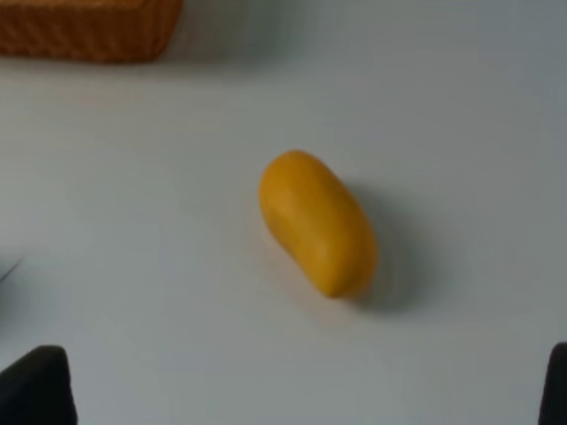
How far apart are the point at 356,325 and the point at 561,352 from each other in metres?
0.296

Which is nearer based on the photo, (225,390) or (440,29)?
(225,390)

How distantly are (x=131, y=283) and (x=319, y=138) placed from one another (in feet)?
0.637

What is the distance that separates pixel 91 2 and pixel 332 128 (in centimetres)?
21.9

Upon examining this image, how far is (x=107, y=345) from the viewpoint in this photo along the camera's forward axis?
398 mm

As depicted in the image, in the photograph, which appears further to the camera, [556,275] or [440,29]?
[440,29]

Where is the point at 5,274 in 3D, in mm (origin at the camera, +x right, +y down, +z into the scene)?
(-197, 44, 437)

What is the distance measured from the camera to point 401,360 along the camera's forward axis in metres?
0.383

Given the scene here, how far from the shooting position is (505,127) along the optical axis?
50.8 cm

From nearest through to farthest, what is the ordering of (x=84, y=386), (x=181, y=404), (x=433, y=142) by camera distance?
(x=84, y=386)
(x=181, y=404)
(x=433, y=142)

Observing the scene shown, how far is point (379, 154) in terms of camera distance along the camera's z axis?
1.617ft

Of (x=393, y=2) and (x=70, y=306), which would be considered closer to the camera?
(x=70, y=306)

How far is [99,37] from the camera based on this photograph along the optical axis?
527mm

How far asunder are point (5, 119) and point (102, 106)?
3.25 inches

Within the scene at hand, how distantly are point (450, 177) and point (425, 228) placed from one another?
0.186 feet

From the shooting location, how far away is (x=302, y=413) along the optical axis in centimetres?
36.5

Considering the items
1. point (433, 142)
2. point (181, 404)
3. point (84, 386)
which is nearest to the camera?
point (84, 386)

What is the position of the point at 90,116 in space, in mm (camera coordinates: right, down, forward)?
(-168, -84, 533)

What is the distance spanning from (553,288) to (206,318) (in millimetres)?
234

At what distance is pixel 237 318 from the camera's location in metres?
0.405

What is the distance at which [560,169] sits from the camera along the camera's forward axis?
1.568 feet

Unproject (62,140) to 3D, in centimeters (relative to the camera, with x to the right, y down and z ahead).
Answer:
(-18.6, -6.1, 51.7)

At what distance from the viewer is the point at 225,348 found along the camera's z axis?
39.3cm
